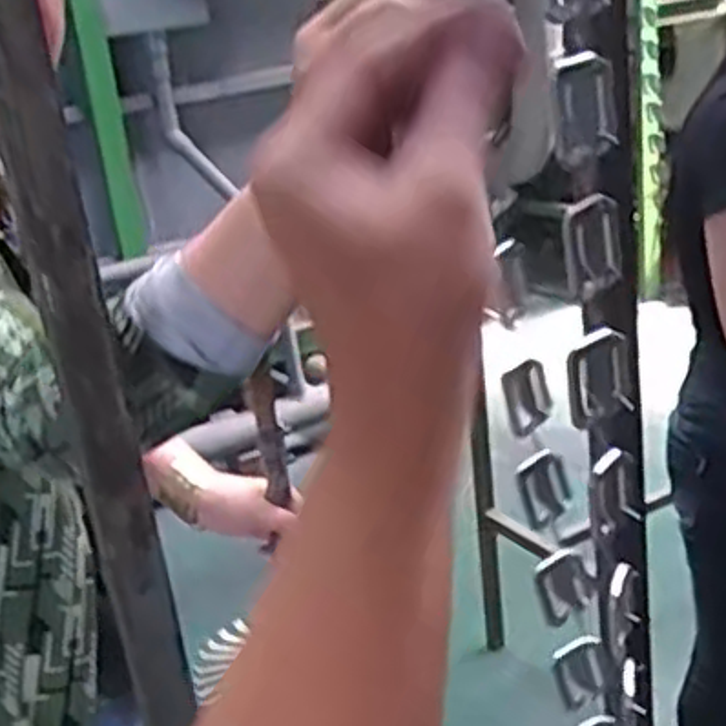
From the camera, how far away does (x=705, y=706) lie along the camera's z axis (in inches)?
61.41

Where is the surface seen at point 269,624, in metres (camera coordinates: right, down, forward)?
(-0.027, 0.075, 0.300)

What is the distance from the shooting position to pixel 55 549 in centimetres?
91.4

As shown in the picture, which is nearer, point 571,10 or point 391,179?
point 391,179

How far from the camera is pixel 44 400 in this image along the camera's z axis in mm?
632

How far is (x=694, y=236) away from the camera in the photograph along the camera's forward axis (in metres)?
1.30

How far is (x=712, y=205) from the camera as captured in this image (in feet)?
3.90

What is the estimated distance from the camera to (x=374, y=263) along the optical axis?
0.28 m

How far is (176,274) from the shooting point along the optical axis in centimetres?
60.5

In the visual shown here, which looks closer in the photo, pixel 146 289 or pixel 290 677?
pixel 290 677

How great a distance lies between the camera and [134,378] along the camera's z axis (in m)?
0.62

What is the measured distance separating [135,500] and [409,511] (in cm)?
32.4

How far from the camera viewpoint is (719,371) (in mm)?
1307

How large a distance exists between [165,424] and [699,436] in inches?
36.04

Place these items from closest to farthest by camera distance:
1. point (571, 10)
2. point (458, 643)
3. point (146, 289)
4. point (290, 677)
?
point (290, 677) → point (571, 10) → point (146, 289) → point (458, 643)

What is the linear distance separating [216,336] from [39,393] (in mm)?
118

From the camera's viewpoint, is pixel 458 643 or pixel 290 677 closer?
pixel 290 677

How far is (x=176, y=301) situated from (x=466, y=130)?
33.6 cm

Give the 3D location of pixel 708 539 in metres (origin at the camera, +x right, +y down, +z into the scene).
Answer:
(0.470, 0.240, 1.428)

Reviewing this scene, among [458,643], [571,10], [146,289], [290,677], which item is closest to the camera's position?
[290,677]

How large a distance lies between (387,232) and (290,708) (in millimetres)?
134

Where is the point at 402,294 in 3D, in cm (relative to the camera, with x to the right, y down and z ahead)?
(1.0, -1.8, 28.4)

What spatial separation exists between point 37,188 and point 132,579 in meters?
0.22
